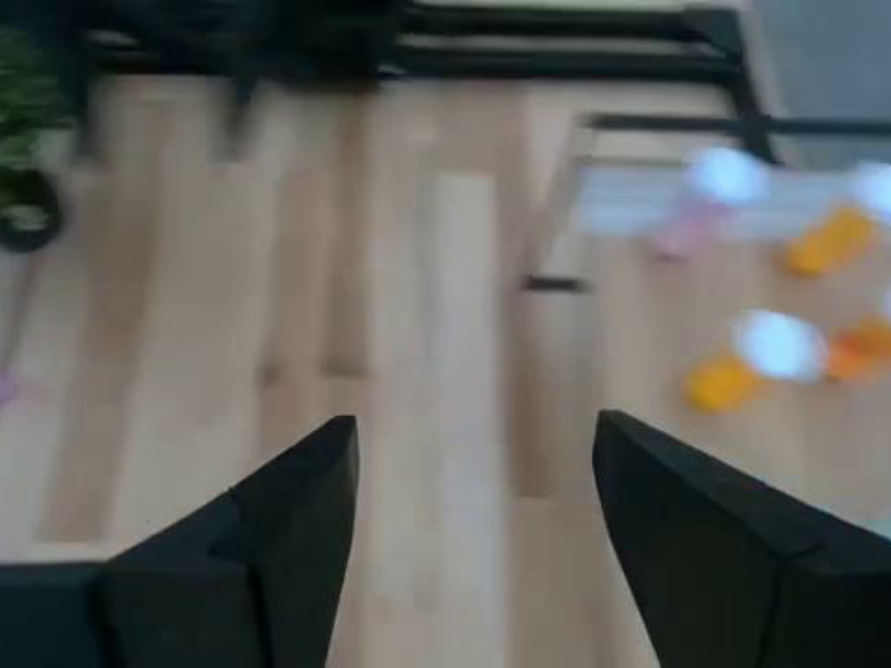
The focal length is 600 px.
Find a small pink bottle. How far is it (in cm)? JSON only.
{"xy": [724, 173], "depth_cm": 25.8}
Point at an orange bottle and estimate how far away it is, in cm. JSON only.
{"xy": [886, 203], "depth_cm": 25.7}
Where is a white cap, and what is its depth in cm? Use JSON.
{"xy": [778, 342], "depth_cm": 22.8}
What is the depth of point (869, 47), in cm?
179.3
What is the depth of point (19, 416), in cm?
41.6
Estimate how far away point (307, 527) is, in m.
0.075
